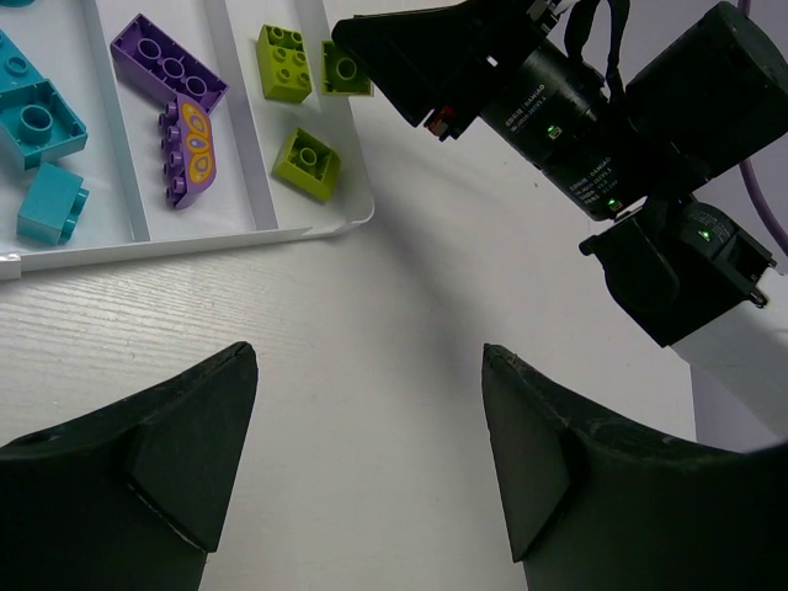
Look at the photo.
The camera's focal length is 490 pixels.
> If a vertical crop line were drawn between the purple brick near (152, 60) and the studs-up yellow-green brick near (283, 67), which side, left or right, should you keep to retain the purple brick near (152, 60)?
Left
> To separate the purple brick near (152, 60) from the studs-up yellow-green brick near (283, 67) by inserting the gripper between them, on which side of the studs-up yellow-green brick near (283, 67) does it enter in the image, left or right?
Left
